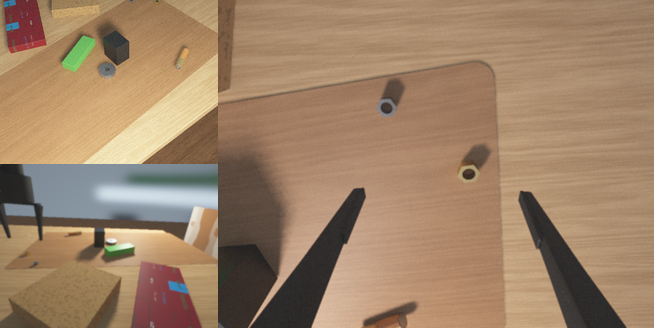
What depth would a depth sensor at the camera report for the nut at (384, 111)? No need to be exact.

19 centimetres

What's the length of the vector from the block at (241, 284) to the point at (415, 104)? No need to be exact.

23 centimetres

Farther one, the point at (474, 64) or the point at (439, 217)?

the point at (439, 217)

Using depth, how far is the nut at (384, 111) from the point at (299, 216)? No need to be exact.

14 centimetres

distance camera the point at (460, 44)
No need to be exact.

17 centimetres

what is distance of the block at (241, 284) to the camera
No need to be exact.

24 centimetres

